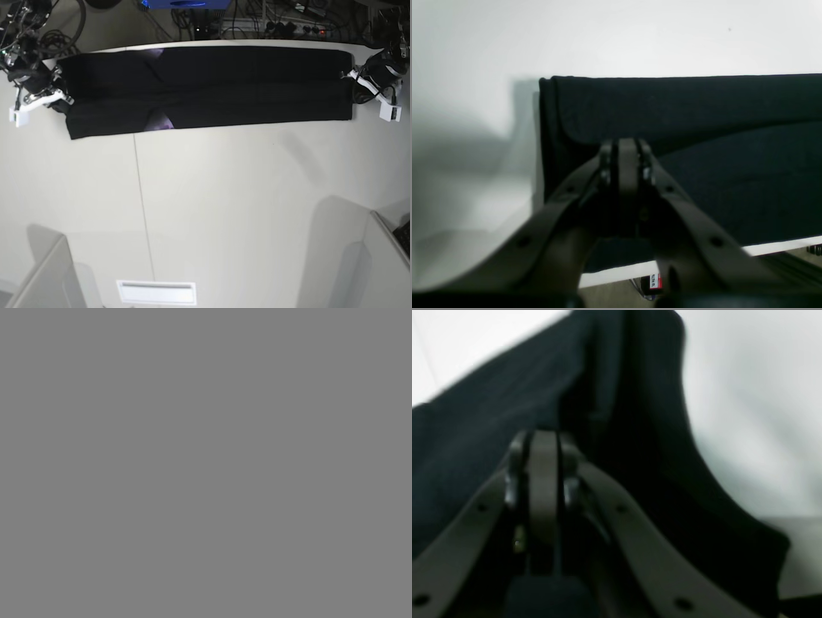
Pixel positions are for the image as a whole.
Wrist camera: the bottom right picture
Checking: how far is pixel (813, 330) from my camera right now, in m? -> 0.212 metres
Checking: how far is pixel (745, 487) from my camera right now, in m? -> 0.217 metres
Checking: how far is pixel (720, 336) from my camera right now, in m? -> 0.218 metres
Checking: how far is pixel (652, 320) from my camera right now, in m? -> 0.218 metres
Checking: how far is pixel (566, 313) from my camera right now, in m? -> 0.226 metres
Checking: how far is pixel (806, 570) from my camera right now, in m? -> 0.217 metres
